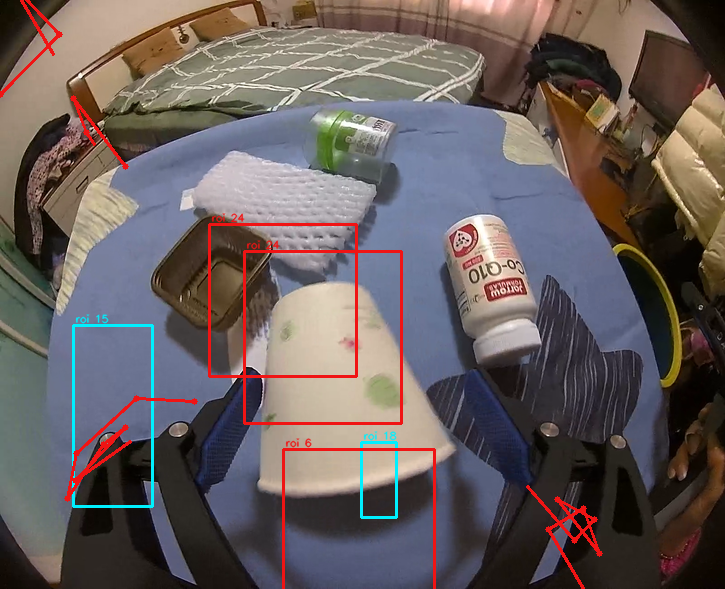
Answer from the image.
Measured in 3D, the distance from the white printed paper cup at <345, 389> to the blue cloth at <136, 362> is 16.7 cm.
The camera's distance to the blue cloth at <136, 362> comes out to 15.0 cm.
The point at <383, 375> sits 9.8 cm from the camera.
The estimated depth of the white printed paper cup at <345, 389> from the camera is 9.1 cm.
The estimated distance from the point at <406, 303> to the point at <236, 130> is 25.1 cm.
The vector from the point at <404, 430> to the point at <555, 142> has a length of 125.0 cm.
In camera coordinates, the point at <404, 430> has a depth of 8.2 cm.
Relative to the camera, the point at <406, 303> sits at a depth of 17.6 cm.
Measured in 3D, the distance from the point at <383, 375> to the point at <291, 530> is 11.3 cm.
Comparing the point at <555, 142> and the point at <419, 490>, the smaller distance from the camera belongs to the point at <419, 490>.
